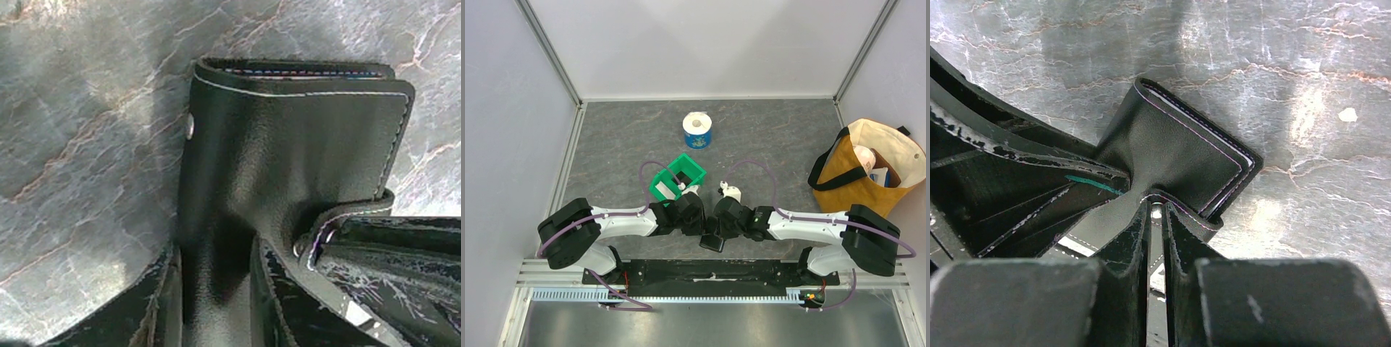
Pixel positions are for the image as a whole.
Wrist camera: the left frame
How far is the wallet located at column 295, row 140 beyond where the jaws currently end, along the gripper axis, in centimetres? About 1.7 centimetres
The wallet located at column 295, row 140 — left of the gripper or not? No
